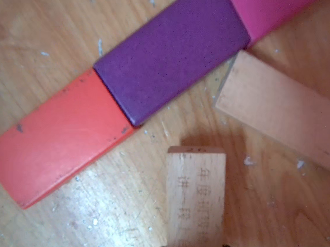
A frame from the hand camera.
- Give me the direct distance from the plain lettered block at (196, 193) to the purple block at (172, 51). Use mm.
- 55 mm.
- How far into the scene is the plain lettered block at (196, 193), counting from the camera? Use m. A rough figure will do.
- 0.08 m.
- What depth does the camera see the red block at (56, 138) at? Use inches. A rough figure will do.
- 3 in.
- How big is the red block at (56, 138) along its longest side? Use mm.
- 61 mm.
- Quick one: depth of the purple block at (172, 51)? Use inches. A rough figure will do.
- 3 in.
